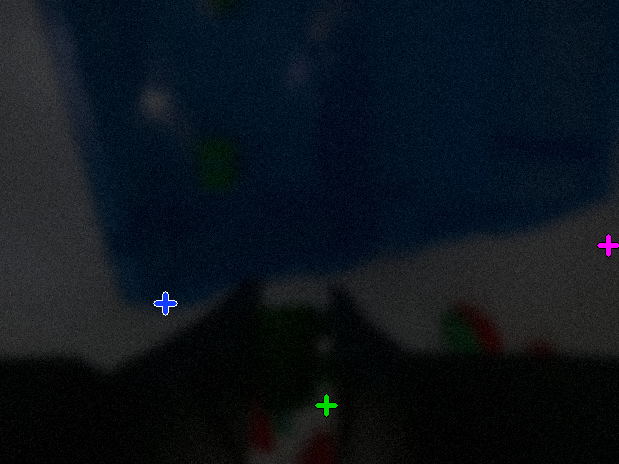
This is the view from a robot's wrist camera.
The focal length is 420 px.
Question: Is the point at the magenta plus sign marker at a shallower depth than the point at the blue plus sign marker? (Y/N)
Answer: N

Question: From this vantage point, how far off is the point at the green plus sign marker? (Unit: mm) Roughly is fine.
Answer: 396

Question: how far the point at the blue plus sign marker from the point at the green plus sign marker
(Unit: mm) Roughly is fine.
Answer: 207

